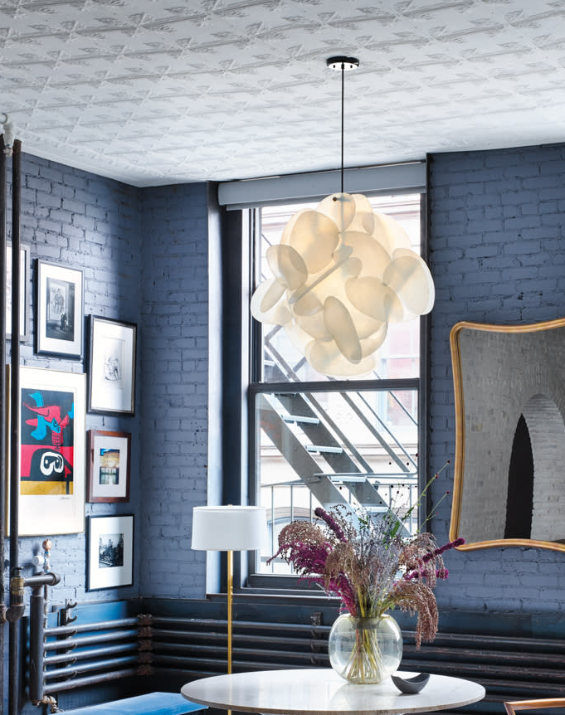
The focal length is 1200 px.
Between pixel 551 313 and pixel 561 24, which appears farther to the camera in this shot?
pixel 551 313

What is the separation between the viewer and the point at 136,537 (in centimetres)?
745

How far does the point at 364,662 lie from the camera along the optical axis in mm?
4992

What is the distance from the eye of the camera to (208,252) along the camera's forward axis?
748cm

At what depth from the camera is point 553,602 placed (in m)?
6.29

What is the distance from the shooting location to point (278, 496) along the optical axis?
738 centimetres

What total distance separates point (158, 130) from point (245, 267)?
140 centimetres

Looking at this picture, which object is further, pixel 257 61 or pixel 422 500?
pixel 422 500

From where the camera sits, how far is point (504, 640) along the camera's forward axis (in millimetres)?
6286

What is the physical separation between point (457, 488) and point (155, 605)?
2097 millimetres

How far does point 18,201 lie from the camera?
637 cm

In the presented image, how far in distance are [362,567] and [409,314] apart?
1111mm

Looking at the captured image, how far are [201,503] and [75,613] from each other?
102cm

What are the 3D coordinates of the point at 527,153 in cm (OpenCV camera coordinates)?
(134, -111, 659)

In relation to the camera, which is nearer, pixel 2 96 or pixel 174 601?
pixel 2 96

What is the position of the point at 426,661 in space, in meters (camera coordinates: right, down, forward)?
(0.78, 1.66, 6.49)

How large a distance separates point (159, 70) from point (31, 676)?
127 inches

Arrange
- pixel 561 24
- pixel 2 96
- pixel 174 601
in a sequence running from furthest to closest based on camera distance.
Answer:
pixel 174 601 → pixel 2 96 → pixel 561 24

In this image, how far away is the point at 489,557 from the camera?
646cm

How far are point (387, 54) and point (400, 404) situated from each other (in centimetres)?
247

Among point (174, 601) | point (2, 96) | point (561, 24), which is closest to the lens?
point (561, 24)

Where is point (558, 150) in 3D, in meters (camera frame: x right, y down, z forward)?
(1.49, -1.12, 6.50)

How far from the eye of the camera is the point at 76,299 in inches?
278
